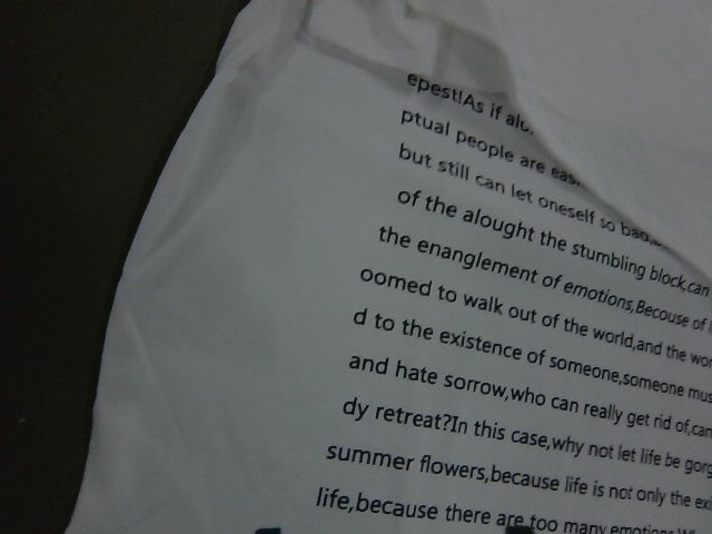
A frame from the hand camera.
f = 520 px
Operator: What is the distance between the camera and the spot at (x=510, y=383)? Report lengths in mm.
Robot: Relative to the camera, the spot at (x=510, y=383) sits at a depth of 277mm.
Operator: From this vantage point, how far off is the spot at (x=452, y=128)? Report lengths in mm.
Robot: By my estimate, the spot at (x=452, y=128) is 276mm from the camera.
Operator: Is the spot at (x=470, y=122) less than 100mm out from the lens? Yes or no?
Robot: No.
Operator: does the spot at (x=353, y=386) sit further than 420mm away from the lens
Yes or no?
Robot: No.
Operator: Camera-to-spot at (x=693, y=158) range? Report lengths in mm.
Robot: The spot at (x=693, y=158) is at a depth of 337mm.
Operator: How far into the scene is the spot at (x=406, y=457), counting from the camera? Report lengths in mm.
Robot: Seen from the camera, the spot at (x=406, y=457) lies at a depth of 253mm.
